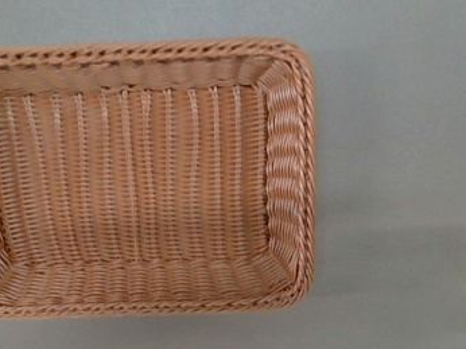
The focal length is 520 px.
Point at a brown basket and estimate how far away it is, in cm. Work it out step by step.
Position in the image: (111, 177)
Opposite edges: (112, 45), (122, 313)
Span in the image = √((122 − 112)² + (313 − 45)²) = 268 px
Real span ≈ 24.3 cm
Distance from the camera = focal length × real span / span in the image = 520 × 24.3 / 268 = 47.1 cm
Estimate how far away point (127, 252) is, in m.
0.55
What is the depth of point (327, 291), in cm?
56.1
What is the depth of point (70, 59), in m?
0.44
